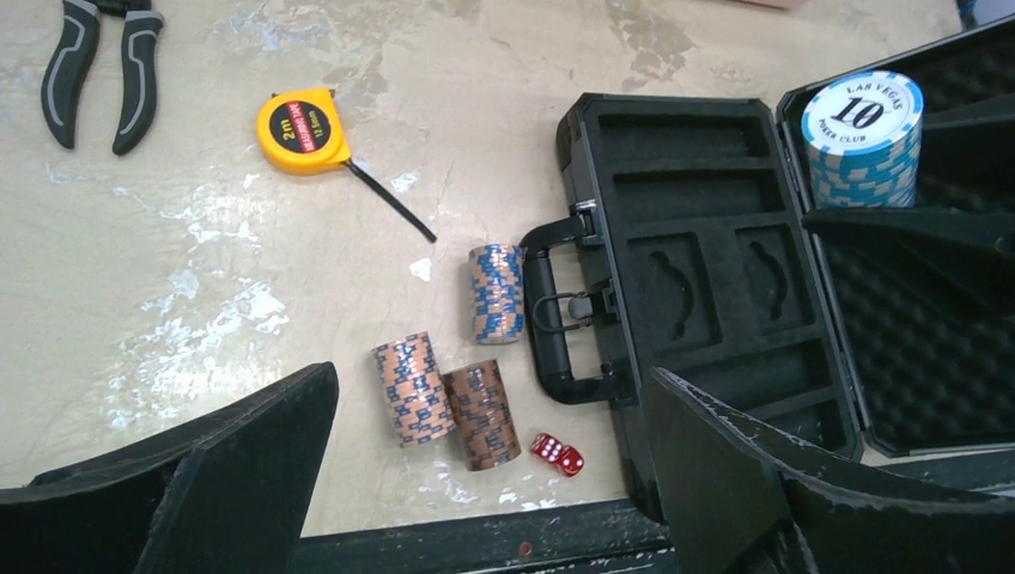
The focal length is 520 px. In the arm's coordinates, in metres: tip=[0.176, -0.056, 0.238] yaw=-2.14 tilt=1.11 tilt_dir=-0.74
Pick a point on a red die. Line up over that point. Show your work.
Red die: at (572, 463)
Spot straight below the gripper: (400, 398)
Gap right in the picture ≈ 0.130 m
Gap up in the picture ≈ -0.044 m
Picture right, in the arm's axes = (cos(yaw), sin(yaw)) = (cos(-2.14), sin(-2.14)) = (-0.539, -0.842)
Picture up, in the arm's axes = (-sin(yaw), cos(yaw)) = (0.842, -0.539)
Move = gap right × picture right + gap up × picture up = 0.130 × (-0.539, -0.842) + (-0.044) × (0.842, -0.539) = (-0.107, -0.086) m
Target = tip + move = (0.176, -0.056) + (-0.107, -0.086) = (0.069, -0.142) m
Length of the move = √((-0.107)² + (-0.086)²) = 0.137 m
Lined up before the move (within 0.02 m)? 0.137 ≥ 0.02, so no
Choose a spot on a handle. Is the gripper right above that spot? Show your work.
Handle: at (79, 38)
Spot straight below the gripper: (400, 398)
Gap right in the picture ≈ -0.216 m
Gap up in the picture ≈ 0.224 m
Picture right, in the arm's axes = (cos(yaw), sin(yaw)) = (cos(-2.14), sin(-2.14)) = (-0.539, -0.842)
Picture up, in the arm's axes = (-sin(yaw), cos(yaw)) = (0.842, -0.539)
Move = gap right × picture right + gap up × picture up = -0.216 × (-0.539, -0.842) + 0.224 × (0.842, -0.539) = (0.305, 0.061) m
Target = tip + move = (0.176, -0.056) + (0.305, 0.061) = (0.481, 0.005) m
Length of the move = √(0.305² + 0.061²) = 0.311 m
Lined up (within 0.02 m)? 0.311 ≥ 0.02, so no
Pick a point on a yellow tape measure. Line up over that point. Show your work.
Yellow tape measure: at (304, 146)
Spot straight below the gripper: (400, 398)
Gap right in the picture ≈ -0.074 m
Gap up in the picture ≈ 0.170 m
Picture right, in the arm's axes = (cos(yaw), sin(yaw)) = (cos(-2.14), sin(-2.14)) = (-0.539, -0.842)
Picture up, in the arm's axes = (-sin(yaw), cos(yaw)) = (0.842, -0.539)
Move = gap right × picture right + gap up × picture up = -0.074 × (-0.539, -0.842) + 0.170 × (0.842, -0.539) = (0.183, -0.029) m
Target = tip + move = (0.176, -0.056) + (0.183, -0.029) = (0.359, -0.085) m
Length of the move = √(0.183² + (-0.029)²) = 0.185 m
Lined up before the move (within 0.02 m)? 0.185 ≥ 0.02, so no
